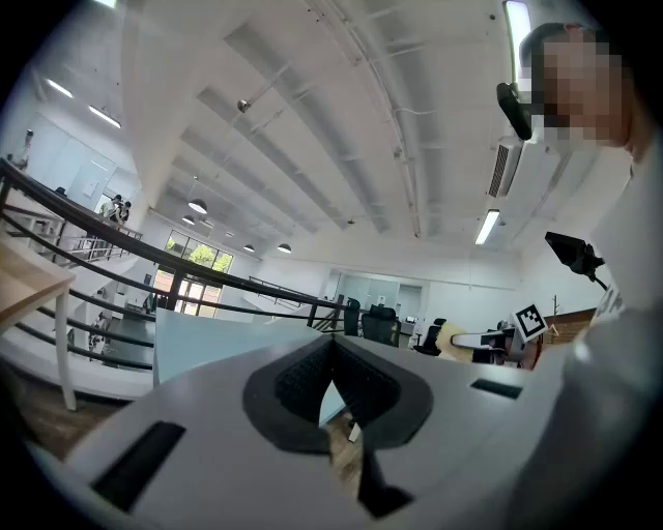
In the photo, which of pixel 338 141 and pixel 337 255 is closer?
pixel 338 141

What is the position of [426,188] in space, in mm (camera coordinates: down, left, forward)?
(-1513, -1948, 2768)

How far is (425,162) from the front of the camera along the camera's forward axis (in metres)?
2.238

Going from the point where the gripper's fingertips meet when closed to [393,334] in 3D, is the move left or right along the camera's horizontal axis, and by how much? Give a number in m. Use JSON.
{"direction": "right", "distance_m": 0.679}

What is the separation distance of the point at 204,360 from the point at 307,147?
3476 mm

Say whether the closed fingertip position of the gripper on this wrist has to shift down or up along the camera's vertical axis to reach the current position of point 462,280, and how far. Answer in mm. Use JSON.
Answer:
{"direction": "down", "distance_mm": 440}

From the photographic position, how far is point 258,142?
101.42 inches

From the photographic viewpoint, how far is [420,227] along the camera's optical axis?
12.798ft

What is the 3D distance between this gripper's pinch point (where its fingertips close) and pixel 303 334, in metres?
1.088

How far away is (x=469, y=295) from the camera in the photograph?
326.2cm

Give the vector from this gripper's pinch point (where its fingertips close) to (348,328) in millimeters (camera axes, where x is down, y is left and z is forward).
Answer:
(785, -200, 1747)

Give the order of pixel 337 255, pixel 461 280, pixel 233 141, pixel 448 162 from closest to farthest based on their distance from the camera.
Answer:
pixel 448 162, pixel 233 141, pixel 461 280, pixel 337 255

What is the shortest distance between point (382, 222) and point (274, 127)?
3581 millimetres

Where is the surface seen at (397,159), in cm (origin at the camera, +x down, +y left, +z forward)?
(-170.6, -108.9, 222.2)

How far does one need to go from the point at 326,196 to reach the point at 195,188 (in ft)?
13.997

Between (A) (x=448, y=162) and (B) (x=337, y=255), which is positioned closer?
(A) (x=448, y=162)

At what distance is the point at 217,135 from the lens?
2.390 m

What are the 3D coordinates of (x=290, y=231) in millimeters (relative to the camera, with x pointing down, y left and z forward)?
(-1210, 1631, 5979)

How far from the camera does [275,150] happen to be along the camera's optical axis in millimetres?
2879

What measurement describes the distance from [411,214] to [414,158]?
1.413 meters

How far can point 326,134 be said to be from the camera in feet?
7.519

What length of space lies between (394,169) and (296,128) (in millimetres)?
1970

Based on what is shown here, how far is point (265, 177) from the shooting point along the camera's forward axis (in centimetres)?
364.3

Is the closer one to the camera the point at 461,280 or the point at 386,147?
the point at 386,147

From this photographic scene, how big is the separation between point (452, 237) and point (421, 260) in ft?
3.816

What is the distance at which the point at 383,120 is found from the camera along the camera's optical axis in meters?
1.675

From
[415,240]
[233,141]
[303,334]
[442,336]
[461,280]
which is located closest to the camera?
[442,336]
